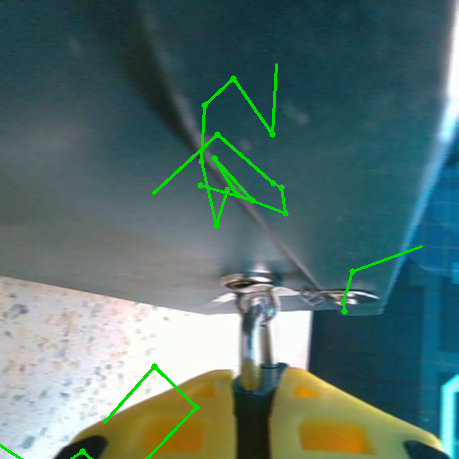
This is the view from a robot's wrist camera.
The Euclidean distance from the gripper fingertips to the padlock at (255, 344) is 1.5 cm.
